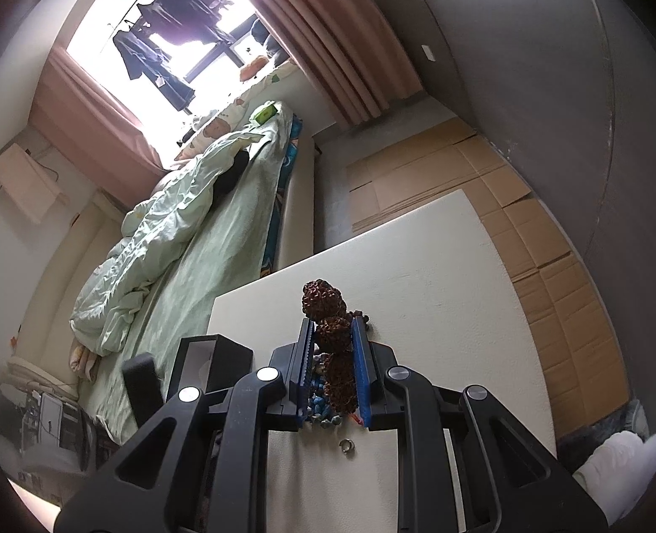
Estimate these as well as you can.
pixel of the bed: 196,243
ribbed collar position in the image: Not in this picture
